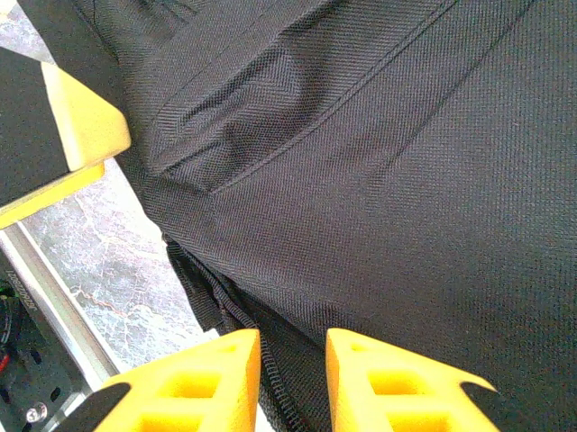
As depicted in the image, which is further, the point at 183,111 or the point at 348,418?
the point at 183,111

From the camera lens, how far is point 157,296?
0.839 ft

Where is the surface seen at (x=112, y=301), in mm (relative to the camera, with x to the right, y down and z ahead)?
(-138, 68, 267)

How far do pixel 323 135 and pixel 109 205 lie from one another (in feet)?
0.726

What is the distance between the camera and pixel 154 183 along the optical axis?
6.13 inches

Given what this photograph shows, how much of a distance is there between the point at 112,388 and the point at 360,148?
4.13 inches

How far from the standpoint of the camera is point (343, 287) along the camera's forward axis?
0.130 metres

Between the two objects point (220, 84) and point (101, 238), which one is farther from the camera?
point (101, 238)

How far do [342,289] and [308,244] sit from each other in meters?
0.021

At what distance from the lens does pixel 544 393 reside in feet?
0.369

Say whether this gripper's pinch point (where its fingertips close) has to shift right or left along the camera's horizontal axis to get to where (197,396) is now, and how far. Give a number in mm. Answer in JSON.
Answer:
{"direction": "left", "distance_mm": 20}

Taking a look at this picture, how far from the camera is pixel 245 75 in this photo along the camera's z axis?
0.437 ft

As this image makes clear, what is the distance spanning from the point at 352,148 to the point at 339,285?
51 millimetres

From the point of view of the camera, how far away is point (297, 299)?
13.0cm

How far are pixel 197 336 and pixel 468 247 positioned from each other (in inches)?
7.43

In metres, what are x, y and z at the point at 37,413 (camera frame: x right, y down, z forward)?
(-0.184, 0.145, 0.253)

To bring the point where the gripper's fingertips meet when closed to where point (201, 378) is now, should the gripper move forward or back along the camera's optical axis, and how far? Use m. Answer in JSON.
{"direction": "back", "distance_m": 0.022}

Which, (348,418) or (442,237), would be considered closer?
(348,418)

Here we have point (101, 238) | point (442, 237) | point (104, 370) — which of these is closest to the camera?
point (442, 237)

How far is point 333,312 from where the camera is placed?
12.9 centimetres

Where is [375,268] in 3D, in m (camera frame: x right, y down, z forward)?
(0.030, 0.020, 0.129)

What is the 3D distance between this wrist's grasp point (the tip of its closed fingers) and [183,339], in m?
0.176

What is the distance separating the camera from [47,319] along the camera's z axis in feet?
0.927

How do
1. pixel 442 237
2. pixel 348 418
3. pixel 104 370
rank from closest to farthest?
1. pixel 348 418
2. pixel 442 237
3. pixel 104 370

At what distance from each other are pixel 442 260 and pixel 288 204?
0.059 m

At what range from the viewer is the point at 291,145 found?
13.8 cm

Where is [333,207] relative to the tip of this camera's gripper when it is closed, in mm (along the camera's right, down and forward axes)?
(15, -37, 41)
